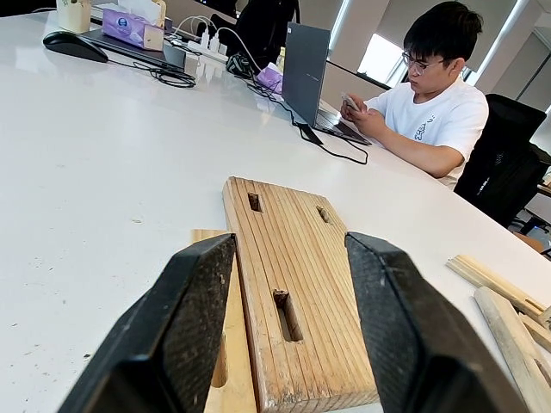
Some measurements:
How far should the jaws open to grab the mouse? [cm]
Somewhere near 4.3 centimeters.

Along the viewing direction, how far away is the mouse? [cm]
It's about 49.8 centimeters away.

